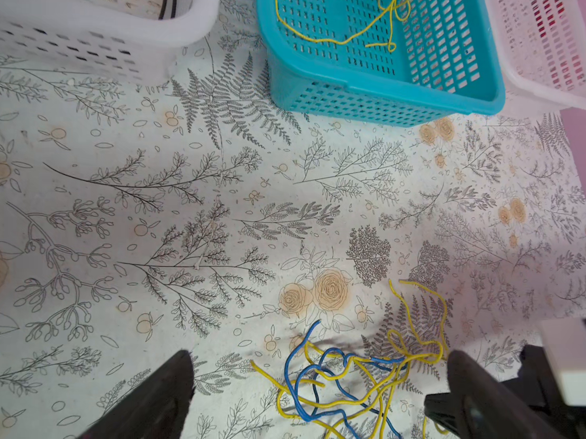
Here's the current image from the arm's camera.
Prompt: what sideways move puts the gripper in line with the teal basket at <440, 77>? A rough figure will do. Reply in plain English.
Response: Roughly 0.15 m to the right.

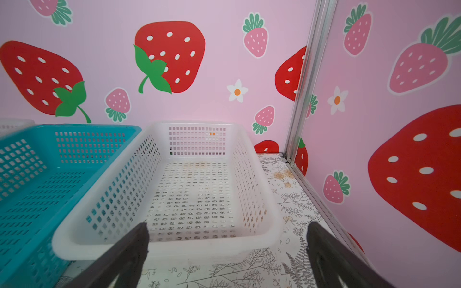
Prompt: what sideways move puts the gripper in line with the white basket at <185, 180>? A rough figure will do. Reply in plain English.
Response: Roughly 0.10 m to the left.

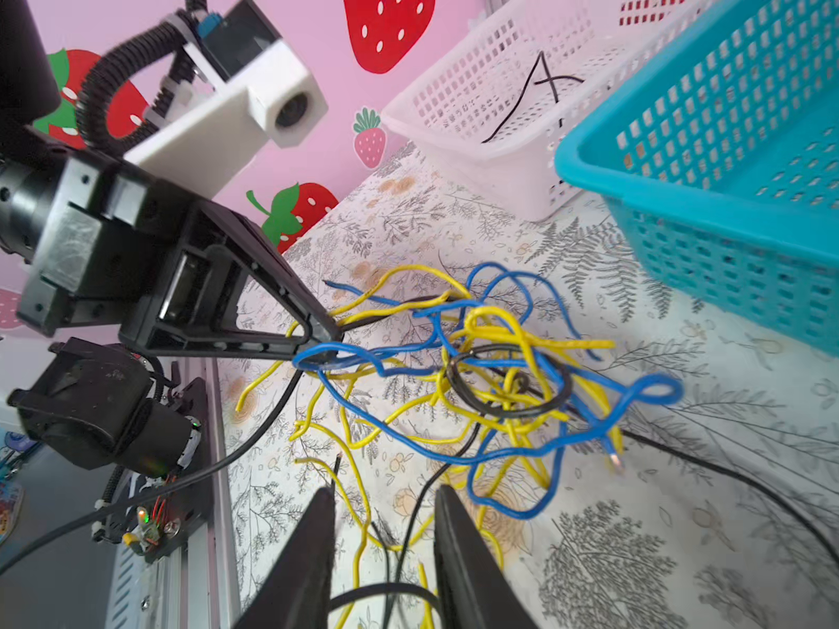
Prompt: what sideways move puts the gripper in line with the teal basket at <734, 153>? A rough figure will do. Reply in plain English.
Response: Roughly 0.25 m to the right.

